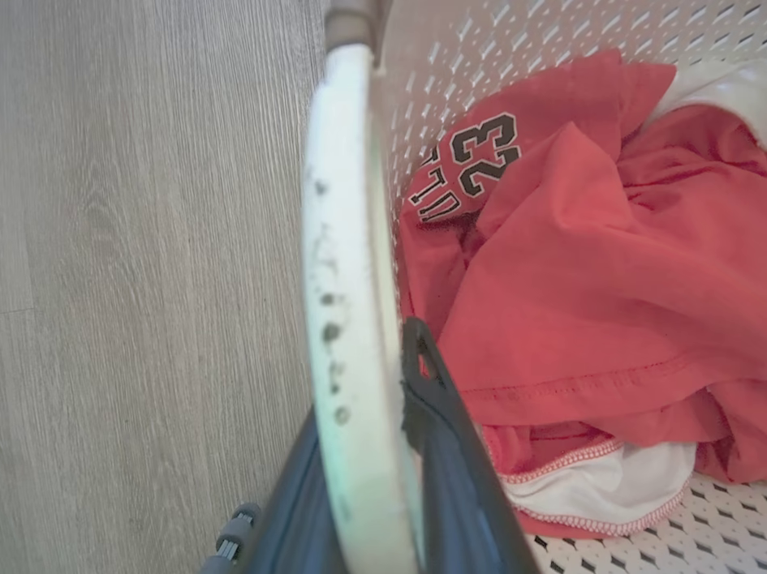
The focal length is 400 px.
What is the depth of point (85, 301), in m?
0.357
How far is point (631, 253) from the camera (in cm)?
12.7
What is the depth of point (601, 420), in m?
0.158
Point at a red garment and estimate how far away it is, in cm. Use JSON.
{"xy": [674, 262], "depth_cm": 12.7}
